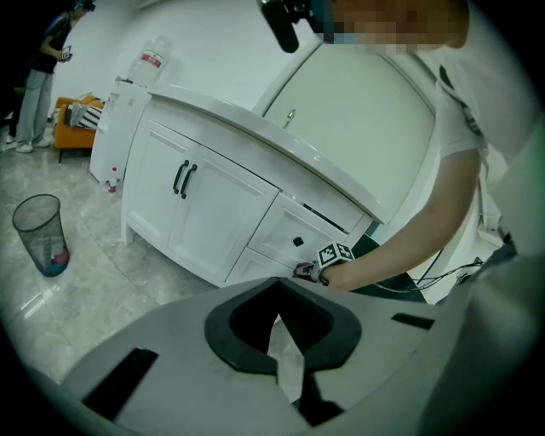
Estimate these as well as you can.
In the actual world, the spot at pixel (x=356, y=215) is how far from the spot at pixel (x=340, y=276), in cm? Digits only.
22.2

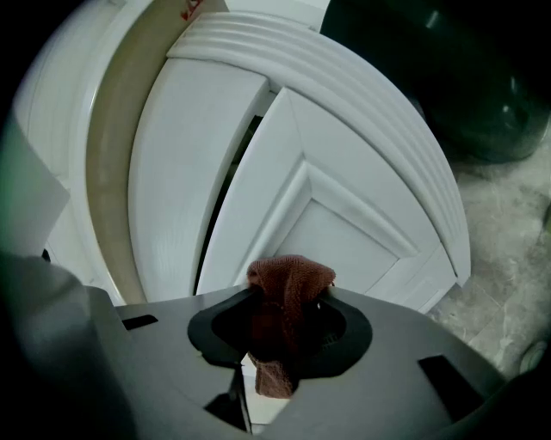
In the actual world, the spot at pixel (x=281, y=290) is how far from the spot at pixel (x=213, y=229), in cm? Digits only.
6.4

